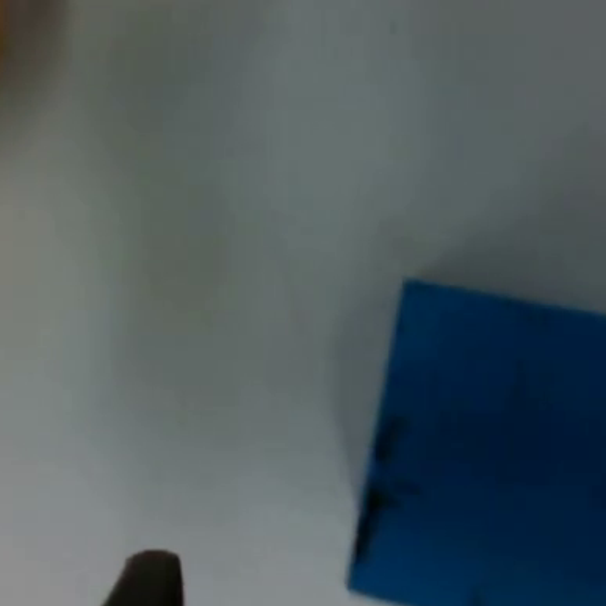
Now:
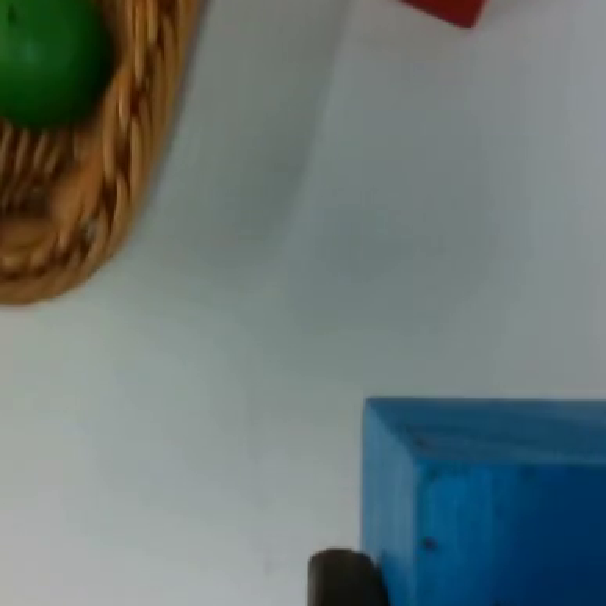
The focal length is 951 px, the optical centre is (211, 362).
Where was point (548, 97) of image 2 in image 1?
out of view
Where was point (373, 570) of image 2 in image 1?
on the gripper
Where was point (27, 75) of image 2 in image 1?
out of view
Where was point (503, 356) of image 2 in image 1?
out of view
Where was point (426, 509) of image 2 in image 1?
moved
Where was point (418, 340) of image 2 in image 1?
[519, 117]
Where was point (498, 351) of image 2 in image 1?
out of view
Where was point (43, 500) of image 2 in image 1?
[37, 481]
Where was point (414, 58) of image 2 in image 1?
out of view
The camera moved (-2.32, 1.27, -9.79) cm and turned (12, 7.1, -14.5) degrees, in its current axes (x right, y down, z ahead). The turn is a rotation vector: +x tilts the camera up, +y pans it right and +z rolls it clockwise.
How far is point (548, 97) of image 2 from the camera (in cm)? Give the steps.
In image 1: out of view, so can't triangulate
Estimated depth ~ 30.7 cm
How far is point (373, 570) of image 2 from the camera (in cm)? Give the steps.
In image 1: it moves with the camera, so can't triangulate
Estimated depth ~ 11.0 cm
